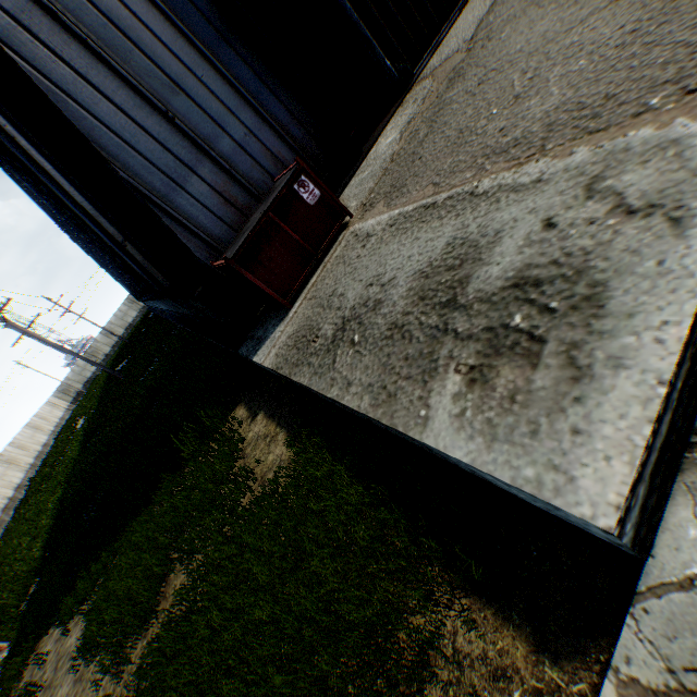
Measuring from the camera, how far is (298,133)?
6.91 metres

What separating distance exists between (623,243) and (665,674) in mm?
2050

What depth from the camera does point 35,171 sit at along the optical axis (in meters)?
7.62

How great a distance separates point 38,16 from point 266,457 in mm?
6906

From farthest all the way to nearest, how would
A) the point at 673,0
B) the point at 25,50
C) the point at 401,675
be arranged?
the point at 25,50 > the point at 673,0 > the point at 401,675

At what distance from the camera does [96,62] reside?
5199mm

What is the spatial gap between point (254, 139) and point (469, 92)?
12.4ft

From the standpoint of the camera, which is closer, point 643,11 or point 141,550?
point 643,11

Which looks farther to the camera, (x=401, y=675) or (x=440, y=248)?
(x=440, y=248)

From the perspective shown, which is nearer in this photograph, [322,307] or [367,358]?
[367,358]

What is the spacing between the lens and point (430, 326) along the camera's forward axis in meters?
2.86

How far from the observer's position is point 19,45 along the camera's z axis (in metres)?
4.76

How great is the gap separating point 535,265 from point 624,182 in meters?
0.71

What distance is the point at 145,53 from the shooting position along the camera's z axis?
18.0 ft

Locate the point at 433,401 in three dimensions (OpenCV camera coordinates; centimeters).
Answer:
(59, 36, 240)

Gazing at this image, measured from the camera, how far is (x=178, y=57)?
5.72 meters

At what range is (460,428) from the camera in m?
2.13

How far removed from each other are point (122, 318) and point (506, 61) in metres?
68.5

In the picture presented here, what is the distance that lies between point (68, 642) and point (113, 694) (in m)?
3.15

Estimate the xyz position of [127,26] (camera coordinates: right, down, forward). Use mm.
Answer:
(-3382, -4935, 5344)

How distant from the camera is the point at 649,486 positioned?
154 centimetres

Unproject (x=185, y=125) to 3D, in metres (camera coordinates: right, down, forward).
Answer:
(-2.75, -3.76, 5.89)

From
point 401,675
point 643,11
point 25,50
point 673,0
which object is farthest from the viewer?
point 25,50
